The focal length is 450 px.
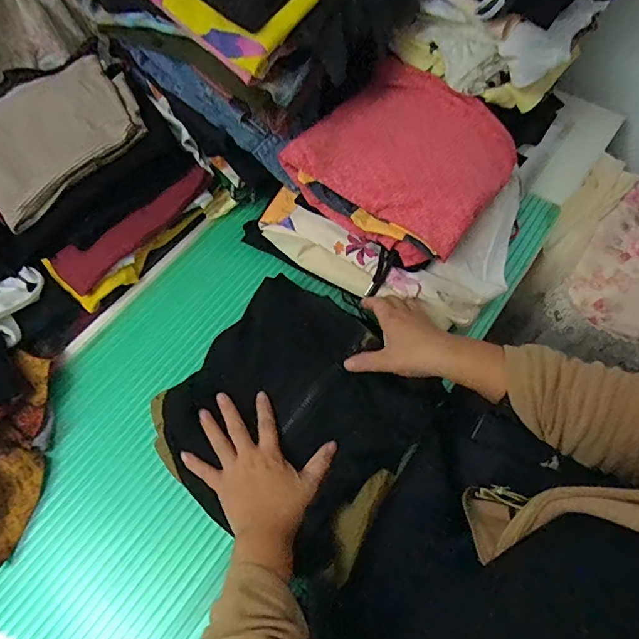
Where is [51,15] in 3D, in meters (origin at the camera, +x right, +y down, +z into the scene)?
(-0.423, -0.479, 0.715)

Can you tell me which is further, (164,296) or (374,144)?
(164,296)

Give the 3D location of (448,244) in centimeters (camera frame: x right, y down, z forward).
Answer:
(14.8, -8.7, 52.0)

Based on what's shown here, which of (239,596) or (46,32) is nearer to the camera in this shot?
(239,596)

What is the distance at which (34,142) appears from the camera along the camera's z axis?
0.608 meters

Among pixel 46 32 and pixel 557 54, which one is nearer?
pixel 557 54

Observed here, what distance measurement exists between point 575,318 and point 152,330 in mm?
590

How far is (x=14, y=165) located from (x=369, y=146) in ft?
1.513

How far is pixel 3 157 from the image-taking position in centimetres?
59.7

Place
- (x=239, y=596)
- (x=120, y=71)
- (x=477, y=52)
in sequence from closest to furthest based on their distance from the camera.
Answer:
1. (x=239, y=596)
2. (x=477, y=52)
3. (x=120, y=71)

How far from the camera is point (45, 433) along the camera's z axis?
53.2 centimetres

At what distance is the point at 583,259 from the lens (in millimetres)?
633

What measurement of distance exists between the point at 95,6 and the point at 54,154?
18.6cm

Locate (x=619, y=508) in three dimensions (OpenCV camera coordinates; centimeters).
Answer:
(16.9, 10.6, 25.3)

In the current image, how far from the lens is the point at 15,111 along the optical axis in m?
0.624

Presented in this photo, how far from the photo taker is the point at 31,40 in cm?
71.8

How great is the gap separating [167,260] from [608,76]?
0.762 metres

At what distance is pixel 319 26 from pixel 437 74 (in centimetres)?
18.3

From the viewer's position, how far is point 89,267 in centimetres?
60.0

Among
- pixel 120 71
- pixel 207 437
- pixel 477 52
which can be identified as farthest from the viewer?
pixel 120 71

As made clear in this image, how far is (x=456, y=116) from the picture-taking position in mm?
562

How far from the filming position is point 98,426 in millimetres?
572

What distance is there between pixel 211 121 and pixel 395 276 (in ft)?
1.013
